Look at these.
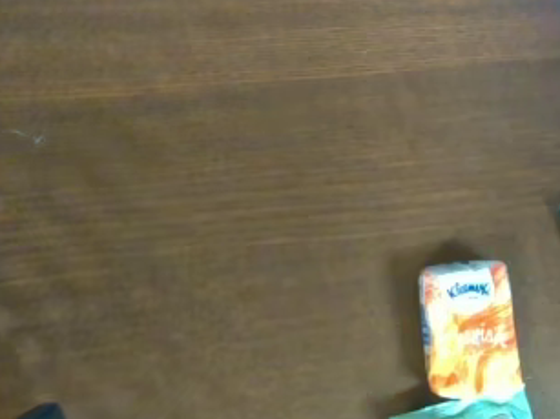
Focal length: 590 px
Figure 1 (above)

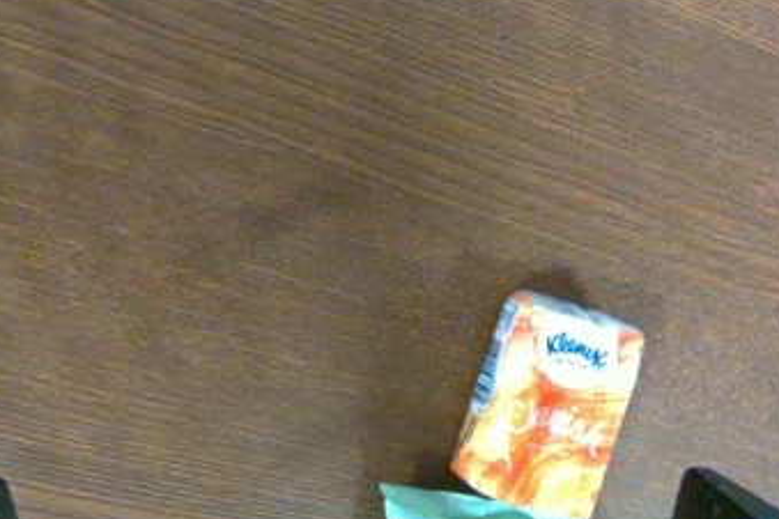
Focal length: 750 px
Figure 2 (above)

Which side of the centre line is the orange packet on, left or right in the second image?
right
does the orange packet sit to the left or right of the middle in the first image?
right
